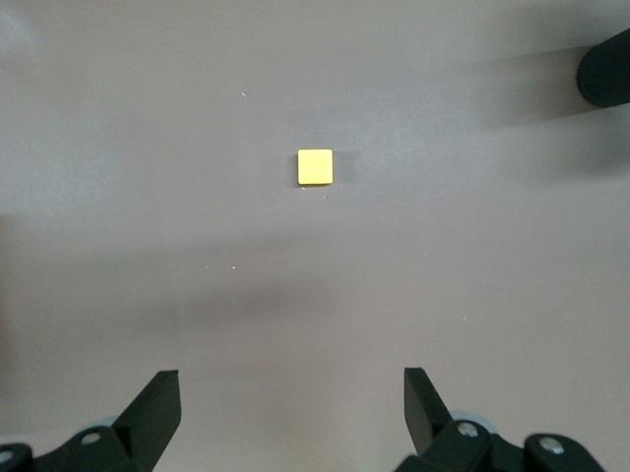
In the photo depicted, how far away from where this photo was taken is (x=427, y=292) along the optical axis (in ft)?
2.05

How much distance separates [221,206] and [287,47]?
265 millimetres

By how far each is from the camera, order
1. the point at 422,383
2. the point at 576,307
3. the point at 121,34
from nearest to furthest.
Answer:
the point at 422,383
the point at 121,34
the point at 576,307

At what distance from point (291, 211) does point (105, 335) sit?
0.39 meters

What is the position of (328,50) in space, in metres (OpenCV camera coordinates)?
(0.016, -0.285, 0.577)

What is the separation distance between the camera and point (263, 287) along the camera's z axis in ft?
2.07

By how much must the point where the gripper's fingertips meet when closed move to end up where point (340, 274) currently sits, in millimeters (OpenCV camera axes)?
(48, 1, 462)

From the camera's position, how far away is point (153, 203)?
61.6 centimetres

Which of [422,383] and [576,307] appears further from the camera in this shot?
[576,307]

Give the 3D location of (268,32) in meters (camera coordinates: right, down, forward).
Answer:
(-0.075, -0.312, 0.575)

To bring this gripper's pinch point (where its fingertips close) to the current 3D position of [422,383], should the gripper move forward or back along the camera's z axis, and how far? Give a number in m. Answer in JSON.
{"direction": "back", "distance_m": 0.031}

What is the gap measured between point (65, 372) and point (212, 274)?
0.32 m

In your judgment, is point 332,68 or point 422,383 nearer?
point 422,383

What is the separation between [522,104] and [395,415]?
550 millimetres

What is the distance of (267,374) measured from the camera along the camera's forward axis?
25.69 inches

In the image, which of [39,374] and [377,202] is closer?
[377,202]

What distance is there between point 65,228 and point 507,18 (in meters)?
0.77

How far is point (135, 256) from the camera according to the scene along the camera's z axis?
2.064ft

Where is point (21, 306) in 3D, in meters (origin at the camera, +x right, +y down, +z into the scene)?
(-0.507, 0.118, 0.645)

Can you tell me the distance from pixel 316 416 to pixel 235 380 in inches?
6.08

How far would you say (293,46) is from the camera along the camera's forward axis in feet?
1.90

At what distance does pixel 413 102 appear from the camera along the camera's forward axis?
1.919 ft

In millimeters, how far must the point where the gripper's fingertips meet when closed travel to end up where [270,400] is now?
549

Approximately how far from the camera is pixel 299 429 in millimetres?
666

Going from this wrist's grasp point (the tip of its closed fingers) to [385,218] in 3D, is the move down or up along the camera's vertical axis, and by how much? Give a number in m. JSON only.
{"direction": "up", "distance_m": 0.090}

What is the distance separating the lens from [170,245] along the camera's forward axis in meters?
0.62

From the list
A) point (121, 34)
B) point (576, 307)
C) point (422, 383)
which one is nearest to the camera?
point (422, 383)
